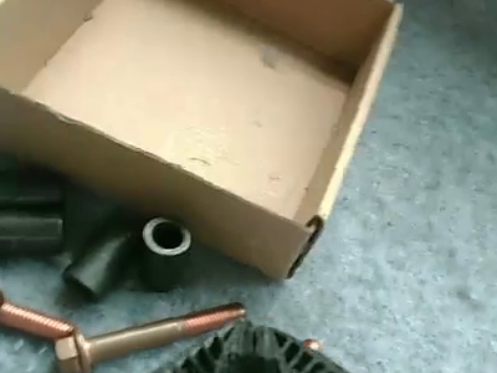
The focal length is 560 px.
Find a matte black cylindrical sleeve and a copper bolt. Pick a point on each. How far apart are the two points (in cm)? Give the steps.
Matte black cylindrical sleeve: pixel (165, 239), depth ≈ 22.2 cm
Copper bolt: pixel (80, 352), depth ≈ 19.9 cm
Offset across the image ≈ 4.7 cm
Depth offset = 22.2 - 19.9 = 2.3 cm
Straight-line distance = √(offset across the image² + depth offset²) = √(4.7² + 2.3²) = 5.2 cm
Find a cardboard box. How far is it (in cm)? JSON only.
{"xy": [190, 71], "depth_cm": 29.2}
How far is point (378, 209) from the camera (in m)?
0.286
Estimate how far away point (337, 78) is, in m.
0.322
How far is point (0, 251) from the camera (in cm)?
21.7
